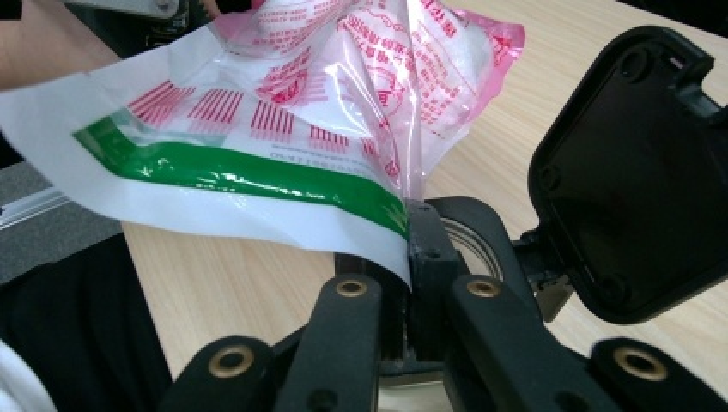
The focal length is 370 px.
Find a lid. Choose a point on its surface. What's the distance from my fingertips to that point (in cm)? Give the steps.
Where the fingertips would meet: at (393, 227), depth ~ 11.2 cm
Lid: at (627, 181), depth ~ 11.6 cm
Forward = object depth - fingertip depth = 11.6 - 11.2 = 0.4 cm
Right of the fingertips ~ 7.4 cm
Down from the fingertips ~ -1.4 cm
Total distance = sqrt(forward**2 + right**2 + down**2) = sqrt(0.4**2 + 7.4**2 + (-1.4)**2) = 7.5 cm
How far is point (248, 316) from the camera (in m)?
0.226
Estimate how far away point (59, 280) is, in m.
0.316
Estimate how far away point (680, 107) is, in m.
0.096
